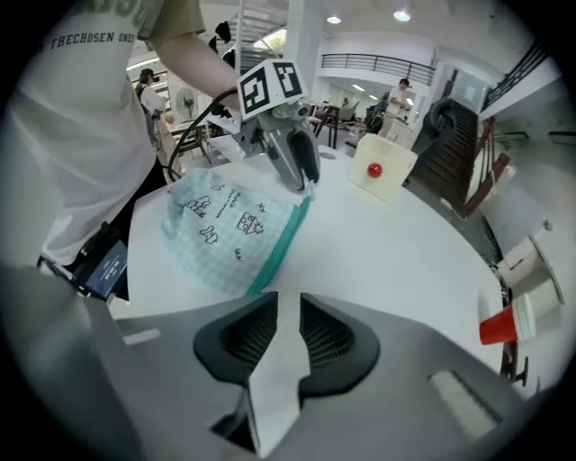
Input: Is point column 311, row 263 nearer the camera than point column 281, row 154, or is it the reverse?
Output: point column 311, row 263
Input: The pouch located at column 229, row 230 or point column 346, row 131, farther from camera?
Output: point column 346, row 131
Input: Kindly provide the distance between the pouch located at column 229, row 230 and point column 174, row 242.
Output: about 6.5 centimetres
